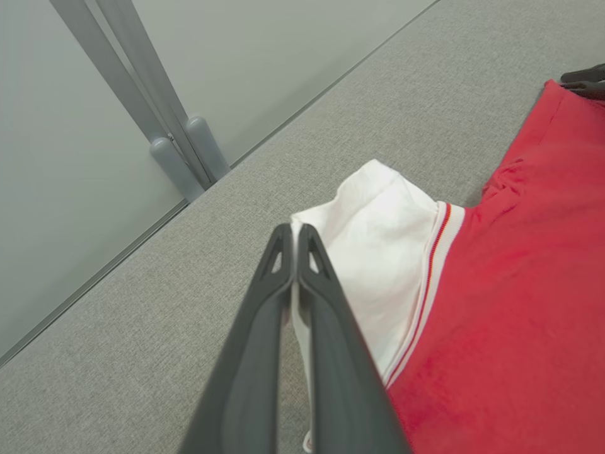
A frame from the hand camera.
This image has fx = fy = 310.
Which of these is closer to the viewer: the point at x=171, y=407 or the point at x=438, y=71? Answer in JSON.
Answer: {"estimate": "point at x=171, y=407"}
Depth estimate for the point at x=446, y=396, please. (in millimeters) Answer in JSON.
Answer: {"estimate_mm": 188}
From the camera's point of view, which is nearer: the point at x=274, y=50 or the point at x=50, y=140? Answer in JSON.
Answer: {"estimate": "point at x=50, y=140"}
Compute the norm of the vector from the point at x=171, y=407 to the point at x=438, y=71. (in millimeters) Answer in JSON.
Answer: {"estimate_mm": 433}
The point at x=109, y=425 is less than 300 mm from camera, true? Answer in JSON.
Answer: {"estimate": true}
